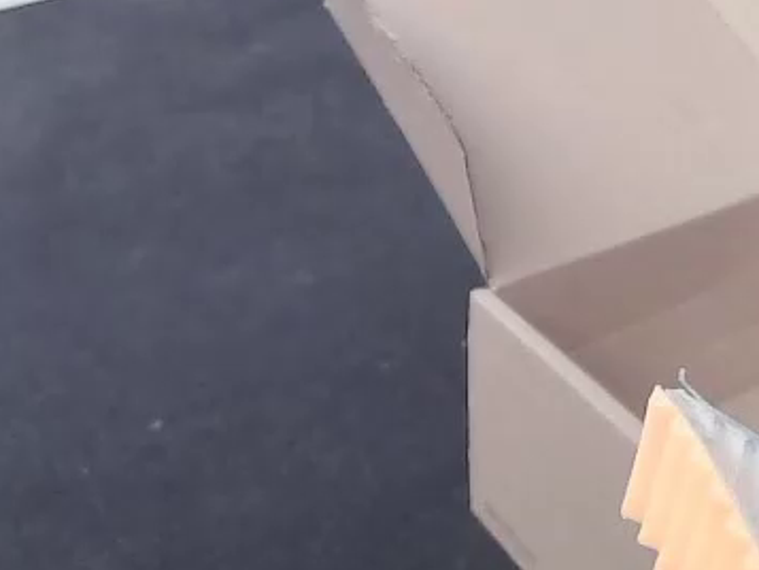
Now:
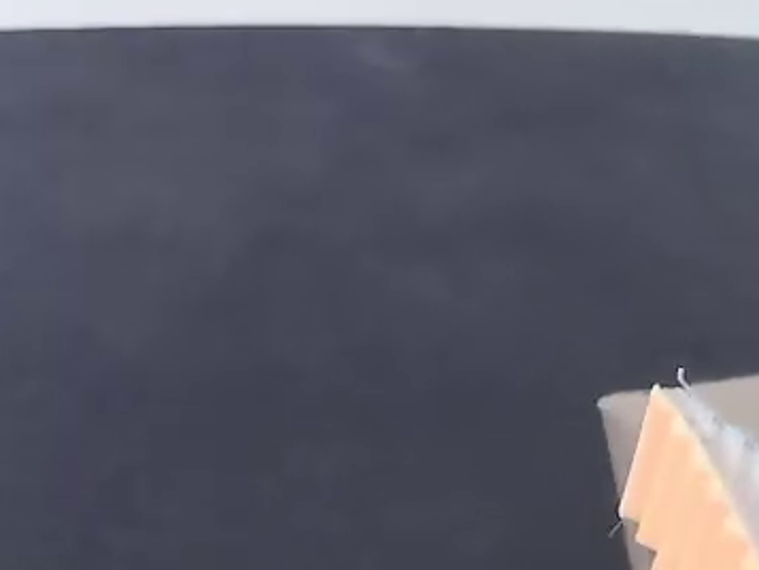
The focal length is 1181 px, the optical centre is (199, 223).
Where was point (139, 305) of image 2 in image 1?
out of view
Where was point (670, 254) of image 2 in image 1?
hidden
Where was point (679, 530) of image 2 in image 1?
on the gripper
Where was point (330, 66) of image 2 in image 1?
[121, 9]
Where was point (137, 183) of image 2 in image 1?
out of view
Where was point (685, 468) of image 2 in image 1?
on the gripper
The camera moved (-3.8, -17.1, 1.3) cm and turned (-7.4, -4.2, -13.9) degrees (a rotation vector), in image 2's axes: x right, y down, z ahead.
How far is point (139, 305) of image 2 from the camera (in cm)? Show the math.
Match in image 1: out of view, so can't triangulate
Estimated depth ≈ 64.5 cm
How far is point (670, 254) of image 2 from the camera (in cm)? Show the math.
Match in image 1: hidden, so can't triangulate
Estimated depth ≈ 70.9 cm
